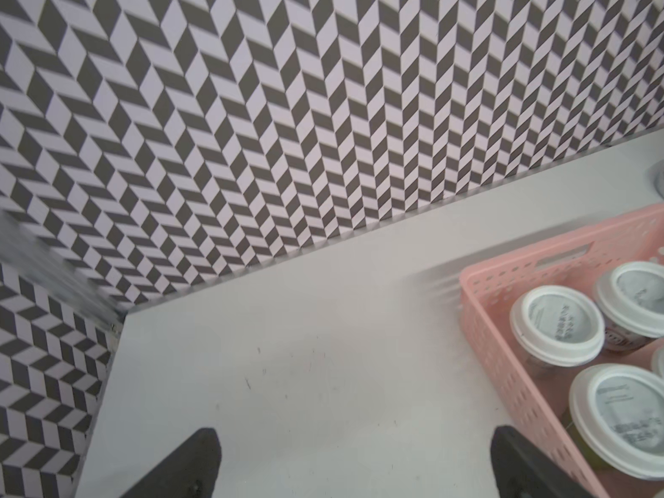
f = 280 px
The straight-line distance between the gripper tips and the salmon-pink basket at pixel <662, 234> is 0.432 m.
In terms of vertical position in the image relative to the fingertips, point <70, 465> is further down.
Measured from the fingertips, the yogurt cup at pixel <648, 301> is 0.333 m away.
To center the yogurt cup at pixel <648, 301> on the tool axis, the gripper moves 0.286 m to the right and 0.053 m down.
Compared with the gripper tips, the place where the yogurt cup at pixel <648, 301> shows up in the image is higher.
